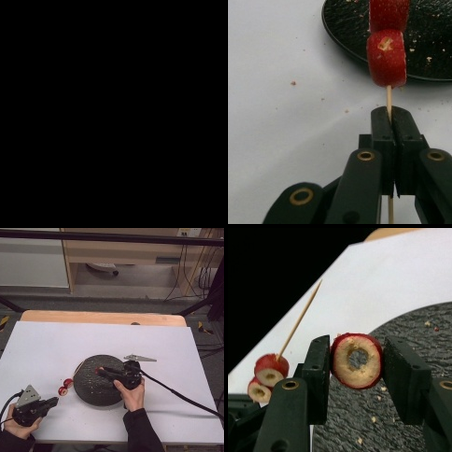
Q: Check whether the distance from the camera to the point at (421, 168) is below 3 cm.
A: no
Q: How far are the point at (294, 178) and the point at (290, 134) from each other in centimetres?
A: Just about 3.4 cm.
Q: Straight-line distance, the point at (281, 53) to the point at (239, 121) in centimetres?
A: ~8.3 cm
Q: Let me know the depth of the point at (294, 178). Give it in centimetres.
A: Approximately 13.7 cm.
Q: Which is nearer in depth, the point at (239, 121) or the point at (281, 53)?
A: The closer one is the point at (239, 121).
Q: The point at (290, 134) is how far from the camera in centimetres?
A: Roughly 15.7 cm.
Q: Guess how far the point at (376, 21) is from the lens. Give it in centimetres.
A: Maybe 8.7 cm.
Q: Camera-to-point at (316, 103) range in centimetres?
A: The camera is 17.4 cm from the point at (316, 103).
